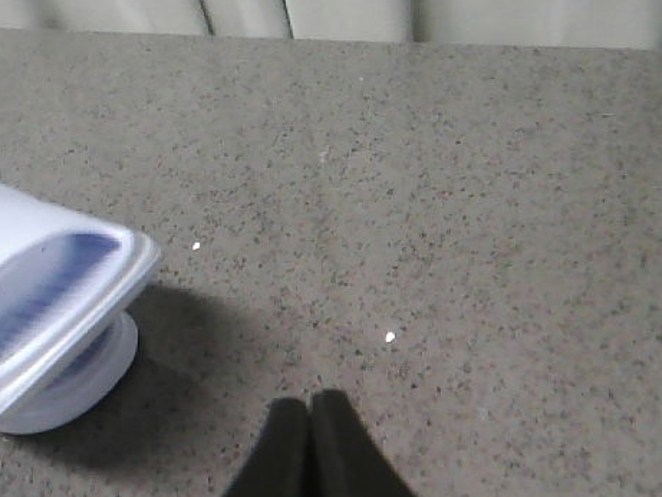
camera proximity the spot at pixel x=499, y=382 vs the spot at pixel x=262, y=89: The spot at pixel x=499, y=382
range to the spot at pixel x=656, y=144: 15.6 inches
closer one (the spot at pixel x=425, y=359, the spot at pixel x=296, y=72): The spot at pixel x=425, y=359
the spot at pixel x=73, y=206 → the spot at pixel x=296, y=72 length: 7.4 inches
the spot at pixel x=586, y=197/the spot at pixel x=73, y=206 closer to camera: The spot at pixel x=586, y=197
